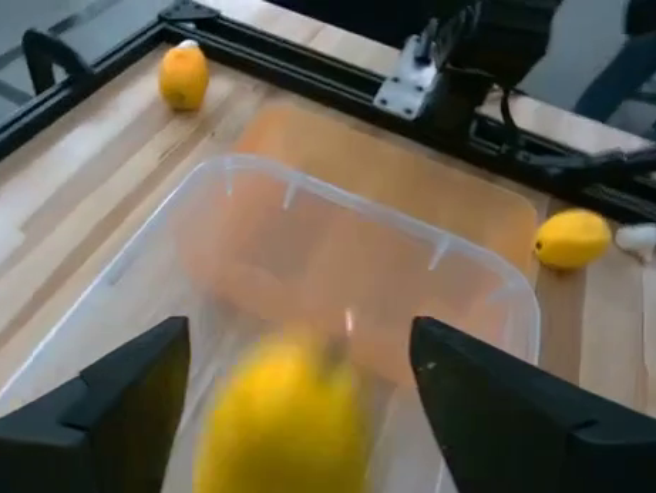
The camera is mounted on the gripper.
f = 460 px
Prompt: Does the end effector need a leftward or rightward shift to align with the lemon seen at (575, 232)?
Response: Right!

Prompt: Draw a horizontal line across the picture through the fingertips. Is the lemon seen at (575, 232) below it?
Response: No.

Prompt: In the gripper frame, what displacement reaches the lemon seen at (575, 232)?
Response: Right 0.270 m, down 0.062 m and forward 0.300 m.

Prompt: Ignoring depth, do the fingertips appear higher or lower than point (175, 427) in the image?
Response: Higher.

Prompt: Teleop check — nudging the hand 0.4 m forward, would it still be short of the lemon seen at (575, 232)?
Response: No.

